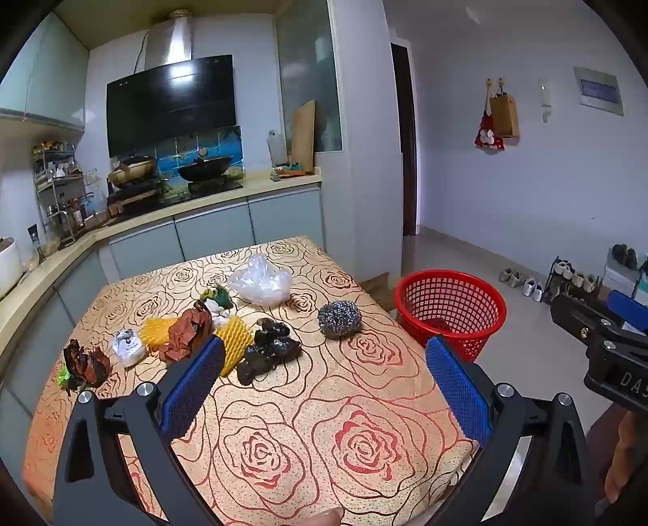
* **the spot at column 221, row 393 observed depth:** 25.5cm
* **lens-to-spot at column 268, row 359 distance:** 27.8cm
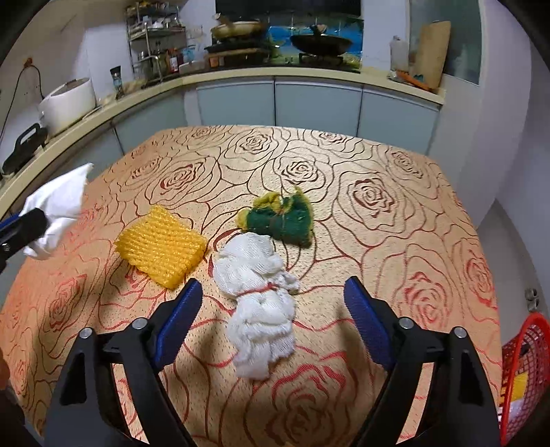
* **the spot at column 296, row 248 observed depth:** 18.7cm
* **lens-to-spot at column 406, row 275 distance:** 15.9cm
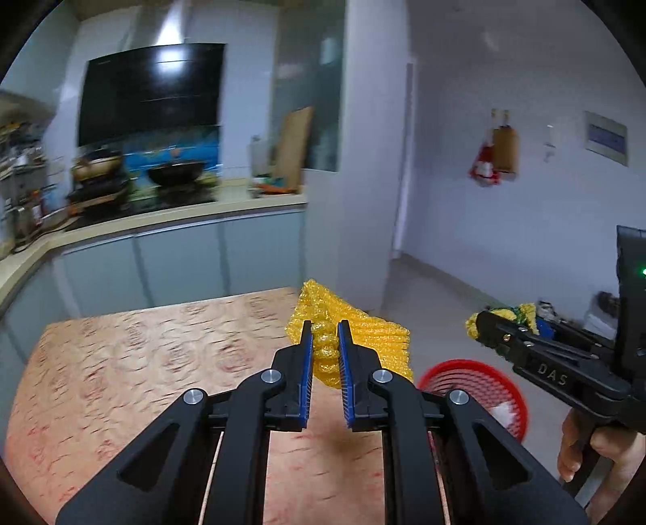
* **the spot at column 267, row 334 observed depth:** 41.9cm
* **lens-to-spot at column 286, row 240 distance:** 113.8cm
